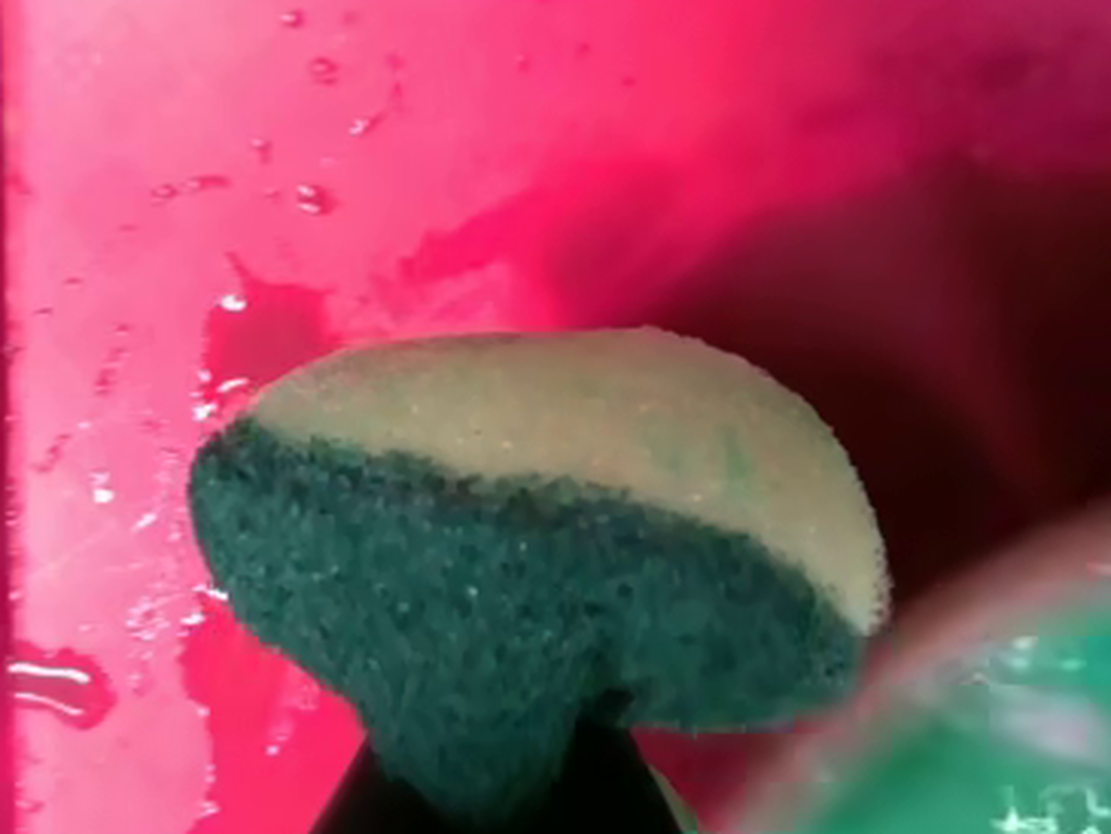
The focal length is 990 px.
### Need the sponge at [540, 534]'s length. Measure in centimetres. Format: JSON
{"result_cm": 4.9}

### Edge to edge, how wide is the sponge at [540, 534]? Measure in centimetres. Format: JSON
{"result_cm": 3.2}

